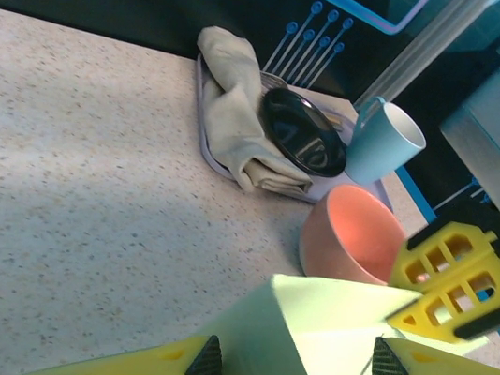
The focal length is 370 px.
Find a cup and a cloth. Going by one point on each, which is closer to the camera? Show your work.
Cup: at (389, 138), depth ~ 48.3 cm
Cloth: at (241, 146), depth ~ 36.4 cm
Depths: 36.4 < 48.3
Answer: cloth
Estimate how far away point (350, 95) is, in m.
0.72
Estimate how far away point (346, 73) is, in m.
0.66
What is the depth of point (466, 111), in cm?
10.1
